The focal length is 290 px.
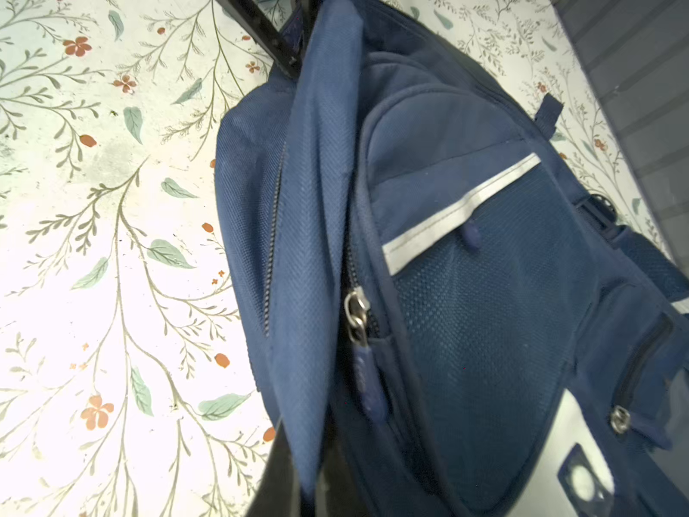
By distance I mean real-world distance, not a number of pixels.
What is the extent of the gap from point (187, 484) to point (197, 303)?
9.0 cm

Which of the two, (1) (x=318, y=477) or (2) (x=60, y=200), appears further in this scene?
(2) (x=60, y=200)

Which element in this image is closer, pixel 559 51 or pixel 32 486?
pixel 32 486

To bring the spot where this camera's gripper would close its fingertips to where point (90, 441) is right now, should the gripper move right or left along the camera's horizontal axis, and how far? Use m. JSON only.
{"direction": "left", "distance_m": 0.119}

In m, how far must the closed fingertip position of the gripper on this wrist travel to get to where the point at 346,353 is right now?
0.025

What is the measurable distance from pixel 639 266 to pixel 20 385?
1.473 ft

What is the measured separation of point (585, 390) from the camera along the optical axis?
197 millimetres

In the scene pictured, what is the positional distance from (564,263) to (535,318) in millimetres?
58

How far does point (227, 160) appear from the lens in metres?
0.144

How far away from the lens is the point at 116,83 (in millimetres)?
198

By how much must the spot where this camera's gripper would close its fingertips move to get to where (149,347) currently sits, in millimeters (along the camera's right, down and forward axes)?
(-102, 0, 64)

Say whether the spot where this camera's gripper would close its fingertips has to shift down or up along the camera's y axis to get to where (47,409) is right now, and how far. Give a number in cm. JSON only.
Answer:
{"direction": "down", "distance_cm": 2.6}

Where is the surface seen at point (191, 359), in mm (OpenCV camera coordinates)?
(-92, 56, 165)

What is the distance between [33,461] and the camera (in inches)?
5.01

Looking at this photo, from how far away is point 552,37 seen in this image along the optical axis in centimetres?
43.8

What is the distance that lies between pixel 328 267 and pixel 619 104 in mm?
550

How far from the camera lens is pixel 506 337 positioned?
163 millimetres

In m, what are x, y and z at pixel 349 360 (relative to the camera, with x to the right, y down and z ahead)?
(0.001, 0.035, 0.109)

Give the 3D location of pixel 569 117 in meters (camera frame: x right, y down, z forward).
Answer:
(0.270, -0.160, 0.385)

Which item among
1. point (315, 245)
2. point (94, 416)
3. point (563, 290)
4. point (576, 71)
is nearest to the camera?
point (315, 245)

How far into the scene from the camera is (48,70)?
0.183 metres

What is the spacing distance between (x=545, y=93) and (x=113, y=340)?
1.643ft

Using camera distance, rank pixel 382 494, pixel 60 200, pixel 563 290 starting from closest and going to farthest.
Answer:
pixel 382 494 < pixel 60 200 < pixel 563 290

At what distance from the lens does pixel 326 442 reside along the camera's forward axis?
0.244 ft

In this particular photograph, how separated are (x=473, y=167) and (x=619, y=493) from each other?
0.186 metres

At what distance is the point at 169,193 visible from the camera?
188 millimetres

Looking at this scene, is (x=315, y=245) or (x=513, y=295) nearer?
(x=315, y=245)
